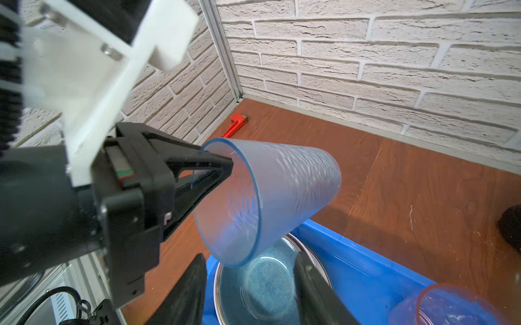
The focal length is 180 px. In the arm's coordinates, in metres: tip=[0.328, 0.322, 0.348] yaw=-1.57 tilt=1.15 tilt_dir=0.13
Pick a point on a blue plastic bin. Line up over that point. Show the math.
Blue plastic bin: pixel (371, 282)
Going straight down, the gripper lands at: (296, 298)
Gap right in the image ≈ 0.138 m
Gap up in the image ≈ 0.019 m
Image right, in the arm's axes = (cos(yaw), sin(yaw)) = (cos(-1.57), sin(-1.57)) = (0.001, -1.000)
Image up, in the arm's axes = (-sin(yaw), cos(yaw)) = (1.000, 0.001)
Move = gap right * image right + gap up * image up = 0.138 * (0.001, -1.000) + 0.019 * (1.000, 0.001) = (0.019, -0.138) m
Goal = tip + move = (0.328, 0.322) + (0.019, -0.138) = (0.347, 0.184) m
Length of the move = sqrt(0.019^2 + (-0.138)^2) = 0.139 m
Lined up before moving (within 0.02 m)? 0.139 >= 0.02, so no
